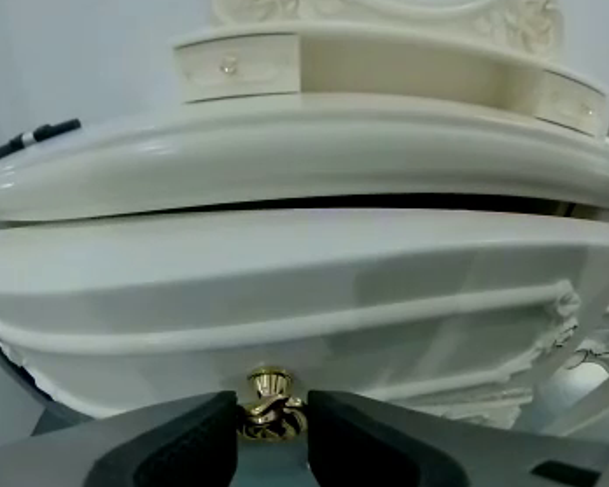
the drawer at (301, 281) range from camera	86 mm.
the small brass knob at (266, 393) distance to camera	95 mm.
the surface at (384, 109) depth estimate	92 mm.
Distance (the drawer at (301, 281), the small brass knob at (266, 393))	50 mm.
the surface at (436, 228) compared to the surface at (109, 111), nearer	The surface at (436, 228).
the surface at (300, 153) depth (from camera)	88 mm.
